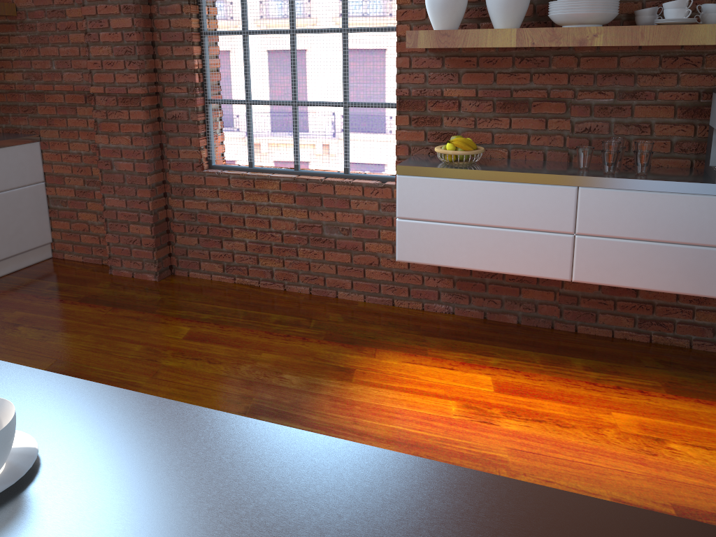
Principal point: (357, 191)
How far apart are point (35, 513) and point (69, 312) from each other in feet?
9.88

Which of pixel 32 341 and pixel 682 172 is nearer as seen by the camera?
pixel 682 172

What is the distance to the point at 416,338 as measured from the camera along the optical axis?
3.05 meters

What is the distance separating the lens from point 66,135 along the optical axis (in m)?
4.04

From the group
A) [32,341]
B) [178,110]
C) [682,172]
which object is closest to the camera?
[682,172]

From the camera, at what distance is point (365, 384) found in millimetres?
2630

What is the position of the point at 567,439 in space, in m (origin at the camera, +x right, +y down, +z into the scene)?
(0.77, 0.91, 2.25)

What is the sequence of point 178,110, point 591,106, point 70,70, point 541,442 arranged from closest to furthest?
point 541,442 → point 591,106 → point 178,110 → point 70,70

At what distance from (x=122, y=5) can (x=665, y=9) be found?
2789mm

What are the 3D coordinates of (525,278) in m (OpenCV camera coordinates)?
(0.85, 0.45, 3.13)

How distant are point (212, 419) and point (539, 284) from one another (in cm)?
255

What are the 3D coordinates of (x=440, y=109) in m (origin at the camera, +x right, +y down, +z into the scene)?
(0.42, -0.41, 3.10)

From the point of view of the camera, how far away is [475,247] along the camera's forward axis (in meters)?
2.84

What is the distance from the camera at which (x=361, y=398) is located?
2530 mm

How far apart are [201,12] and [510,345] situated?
8.18 ft

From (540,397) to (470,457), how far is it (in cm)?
52

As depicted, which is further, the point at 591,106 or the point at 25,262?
the point at 25,262

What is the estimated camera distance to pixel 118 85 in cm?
365

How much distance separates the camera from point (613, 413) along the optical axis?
7.89 feet

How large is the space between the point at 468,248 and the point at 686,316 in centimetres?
109

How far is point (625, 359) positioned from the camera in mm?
2827

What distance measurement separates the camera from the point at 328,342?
3011 mm

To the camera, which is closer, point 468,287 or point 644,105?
point 644,105
